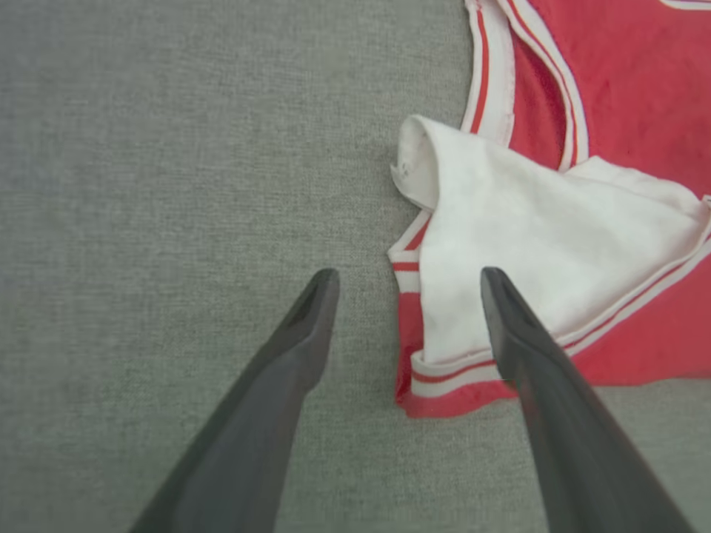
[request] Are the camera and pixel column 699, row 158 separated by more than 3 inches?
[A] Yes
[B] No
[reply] A
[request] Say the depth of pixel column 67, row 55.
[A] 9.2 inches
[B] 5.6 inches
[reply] B
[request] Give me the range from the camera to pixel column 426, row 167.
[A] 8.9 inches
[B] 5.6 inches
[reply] B
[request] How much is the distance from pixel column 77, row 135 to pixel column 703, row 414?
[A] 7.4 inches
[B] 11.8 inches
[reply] B
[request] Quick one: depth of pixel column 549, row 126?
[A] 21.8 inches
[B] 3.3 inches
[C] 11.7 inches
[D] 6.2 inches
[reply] D
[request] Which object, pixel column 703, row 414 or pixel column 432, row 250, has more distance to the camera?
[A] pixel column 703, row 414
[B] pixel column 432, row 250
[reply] A
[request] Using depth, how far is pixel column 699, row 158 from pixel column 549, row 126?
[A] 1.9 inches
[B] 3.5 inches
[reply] B
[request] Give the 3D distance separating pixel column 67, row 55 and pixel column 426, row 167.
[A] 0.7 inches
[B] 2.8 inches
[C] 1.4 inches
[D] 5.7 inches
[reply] D
